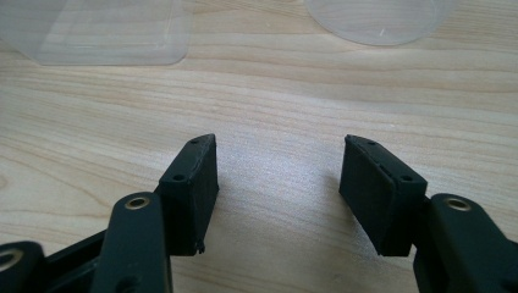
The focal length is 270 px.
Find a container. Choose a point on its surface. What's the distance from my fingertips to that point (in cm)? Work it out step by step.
Where the fingertips would meet: at (279, 162), depth ≈ 11.2 cm
Container: at (369, 21), depth ≈ 16.1 cm
Forward = object depth - fingertip depth = 16.1 - 11.2 = 4.9 cm
Right of the fingertips ≈ 5.9 cm
Down from the fingertips ≈ -8.3 cm
Total distance = sqrt(forward^2 + right^2 + down^2) = sqrt(4.9^2 + 5.9^2 + (-8.3)^2) = 11.3 cm
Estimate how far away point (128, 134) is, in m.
0.121
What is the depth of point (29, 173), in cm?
11.1
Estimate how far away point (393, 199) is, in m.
0.065
